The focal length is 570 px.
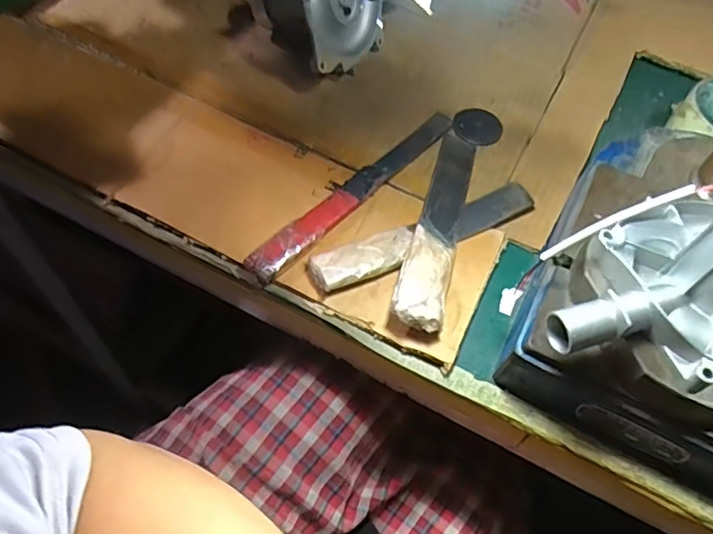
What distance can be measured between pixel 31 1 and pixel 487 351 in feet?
1.767

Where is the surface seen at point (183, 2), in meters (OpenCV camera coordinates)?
(-0.173, -0.264, 0.565)

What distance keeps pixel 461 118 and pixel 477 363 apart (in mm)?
221

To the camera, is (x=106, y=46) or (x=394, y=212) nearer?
(x=394, y=212)

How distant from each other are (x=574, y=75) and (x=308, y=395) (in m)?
0.381

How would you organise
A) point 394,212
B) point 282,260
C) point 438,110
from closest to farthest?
point 282,260 < point 394,212 < point 438,110

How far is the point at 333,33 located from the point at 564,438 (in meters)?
0.365

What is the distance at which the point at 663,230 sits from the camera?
0.336 metres

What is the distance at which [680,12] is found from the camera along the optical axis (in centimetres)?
58.3

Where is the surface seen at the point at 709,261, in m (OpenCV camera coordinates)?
(0.182, -0.003, 0.292)

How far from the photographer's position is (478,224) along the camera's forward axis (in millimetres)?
429

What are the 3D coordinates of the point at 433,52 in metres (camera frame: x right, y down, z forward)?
(0.073, -0.202, 0.534)

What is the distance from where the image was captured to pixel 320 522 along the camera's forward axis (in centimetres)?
42.4

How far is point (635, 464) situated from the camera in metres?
0.349

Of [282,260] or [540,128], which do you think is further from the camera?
[540,128]

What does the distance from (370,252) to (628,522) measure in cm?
65.1

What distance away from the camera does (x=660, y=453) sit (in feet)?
1.107

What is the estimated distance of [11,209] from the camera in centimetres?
59.3

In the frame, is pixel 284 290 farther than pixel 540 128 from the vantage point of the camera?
No

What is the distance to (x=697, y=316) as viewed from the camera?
307 millimetres

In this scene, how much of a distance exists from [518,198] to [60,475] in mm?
357

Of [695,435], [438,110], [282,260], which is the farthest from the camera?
[438,110]

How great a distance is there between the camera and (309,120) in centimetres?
48.4
